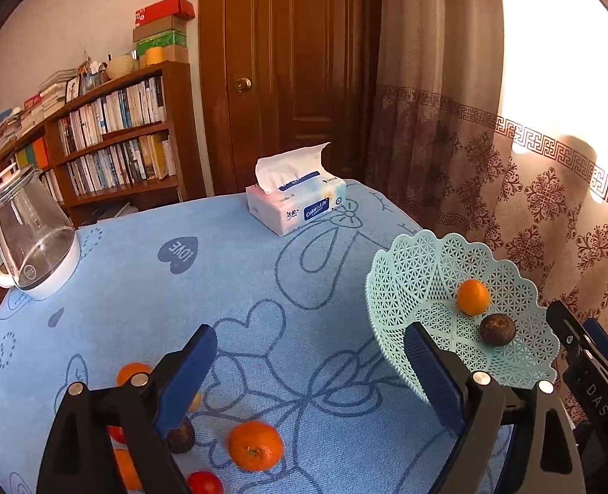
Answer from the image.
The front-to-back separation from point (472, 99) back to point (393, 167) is 11.3 inches.
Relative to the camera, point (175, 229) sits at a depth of 14.3 inches.
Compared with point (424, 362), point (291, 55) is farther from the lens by 32.2 inches.
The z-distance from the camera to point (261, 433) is 5.3 inches.
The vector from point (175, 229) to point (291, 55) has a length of 39.2 inches.
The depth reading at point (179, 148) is 36.5 inches.
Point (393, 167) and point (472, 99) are 15.4 inches apart.
